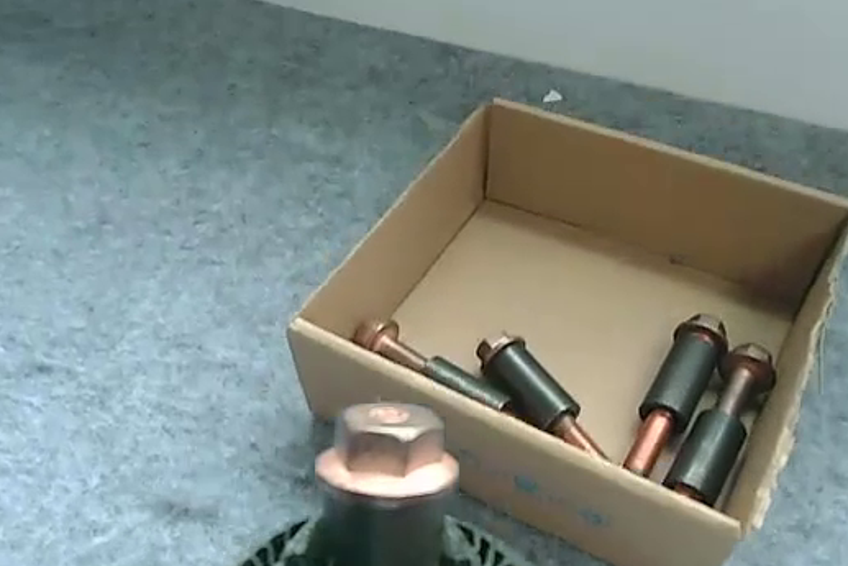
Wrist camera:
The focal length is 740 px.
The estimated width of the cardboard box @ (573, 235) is 15.7 cm.
